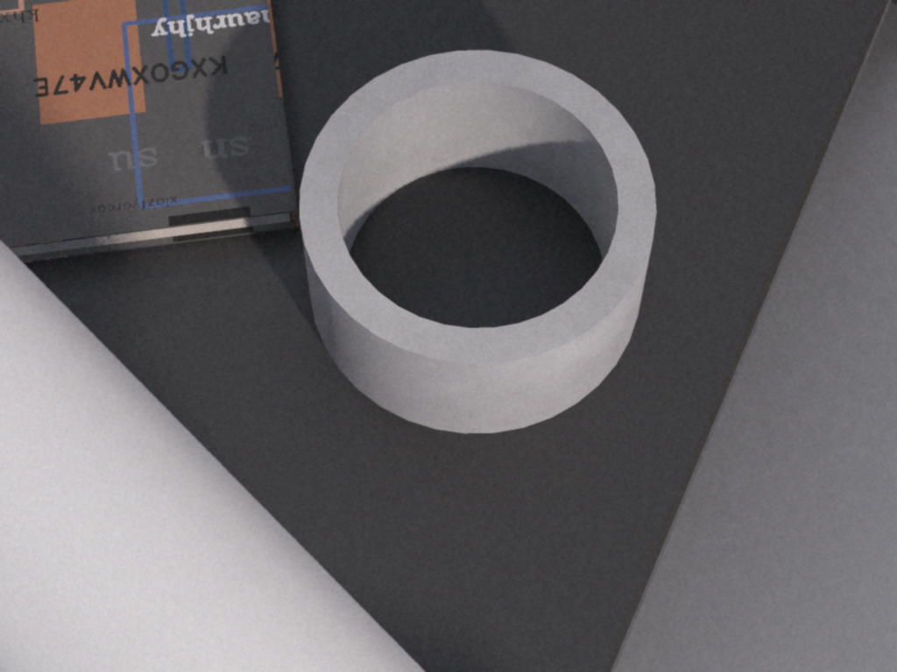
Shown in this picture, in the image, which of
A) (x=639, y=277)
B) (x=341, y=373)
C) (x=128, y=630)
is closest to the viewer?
(x=128, y=630)

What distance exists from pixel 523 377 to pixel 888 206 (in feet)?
2.68

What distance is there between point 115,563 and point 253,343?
0.33 metres

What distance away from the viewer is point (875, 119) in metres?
1.34

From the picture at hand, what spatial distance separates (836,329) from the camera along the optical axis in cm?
127.7

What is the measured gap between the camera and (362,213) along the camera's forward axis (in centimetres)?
60.0

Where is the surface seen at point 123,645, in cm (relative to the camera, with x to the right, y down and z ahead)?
(-4.2, 4.0, 26.5)

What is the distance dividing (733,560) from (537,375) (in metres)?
0.69

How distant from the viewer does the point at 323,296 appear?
552 millimetres

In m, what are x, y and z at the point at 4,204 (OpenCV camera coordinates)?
(-0.129, -0.038, 0.595)

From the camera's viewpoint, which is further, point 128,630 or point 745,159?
point 745,159

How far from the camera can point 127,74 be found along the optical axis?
24.17 inches

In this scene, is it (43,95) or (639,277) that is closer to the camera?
(639,277)

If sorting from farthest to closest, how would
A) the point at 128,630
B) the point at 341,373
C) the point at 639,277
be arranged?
1. the point at 341,373
2. the point at 639,277
3. the point at 128,630

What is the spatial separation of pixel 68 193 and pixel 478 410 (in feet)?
0.45

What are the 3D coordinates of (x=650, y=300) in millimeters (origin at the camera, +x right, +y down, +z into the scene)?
(59, -10, 596)

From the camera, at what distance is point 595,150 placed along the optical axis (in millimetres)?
568

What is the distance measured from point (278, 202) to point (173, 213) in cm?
3.0

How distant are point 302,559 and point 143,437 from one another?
0.03 metres

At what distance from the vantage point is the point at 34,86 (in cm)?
61.2

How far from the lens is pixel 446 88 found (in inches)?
22.53

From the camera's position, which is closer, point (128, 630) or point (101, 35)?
point (128, 630)

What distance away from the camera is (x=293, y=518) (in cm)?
56.7
